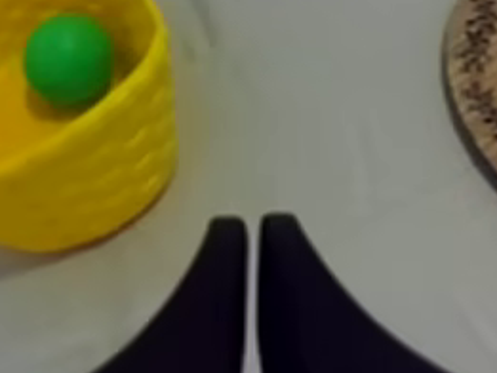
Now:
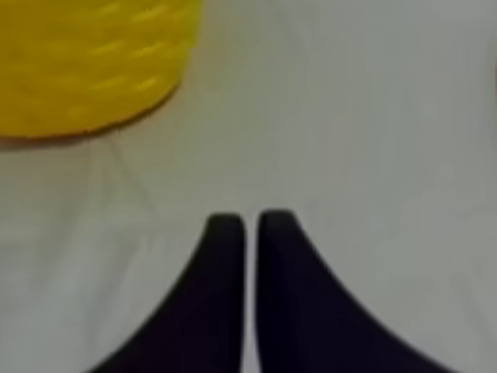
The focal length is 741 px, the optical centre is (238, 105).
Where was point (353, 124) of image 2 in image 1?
[328, 168]
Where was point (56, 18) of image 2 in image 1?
[63, 170]
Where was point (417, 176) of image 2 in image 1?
[391, 204]
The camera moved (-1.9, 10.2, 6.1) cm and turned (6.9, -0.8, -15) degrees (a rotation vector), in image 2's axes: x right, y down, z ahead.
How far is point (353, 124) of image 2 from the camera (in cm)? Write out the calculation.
In image 1: (328, 168)
Lens distortion: small
Without the rotation = (328, 168) rotated by (-6.9, 0.8, 15) degrees = (309, 282)
Parallax in y = 282 − 124 = 158 px
Pixels from centre = 282 − 105 = 177 px
Depth = (focal length × move down − pixels from centre × move ahead) ÷ parallax = (741 × 10.2 − 177 × 6.1) ÷ 158 = (7558.2 − 1079.7) ÷ 158 = 6478.5 ÷ 158 = 41.0 cm
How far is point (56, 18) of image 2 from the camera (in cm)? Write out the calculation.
In image 1: (63, 170)
Lens distortion: too large to triangulate
Depth ≈ 34.8 cm
